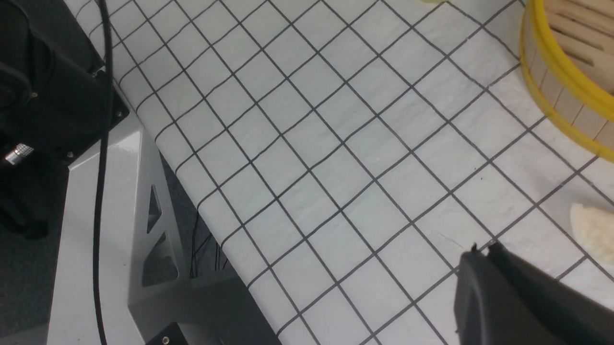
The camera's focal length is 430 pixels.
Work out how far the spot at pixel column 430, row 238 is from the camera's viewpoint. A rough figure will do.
about 346 mm
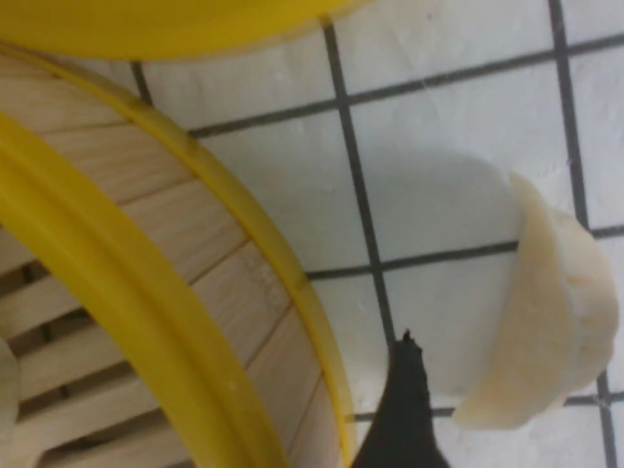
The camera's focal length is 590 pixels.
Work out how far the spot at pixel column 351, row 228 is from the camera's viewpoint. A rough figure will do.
about 148 mm
